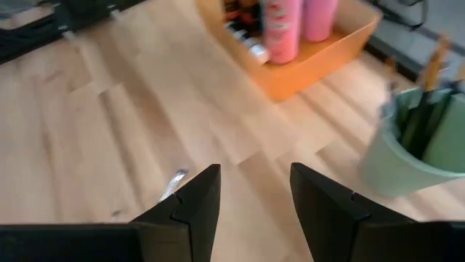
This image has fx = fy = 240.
The arm's lateral step to align the jaws with the tall pink paint bottle near (283, 10) is 4.9 centimetres right.
In the eye-in-hand camera, the up/down gap between the gripper's aim and the tall pink paint bottle near (283, 10) is 9.5 centimetres up.
The fingertips would draw even with the tall pink paint bottle near (283, 10) after a forward move of 24.2 centimetres.
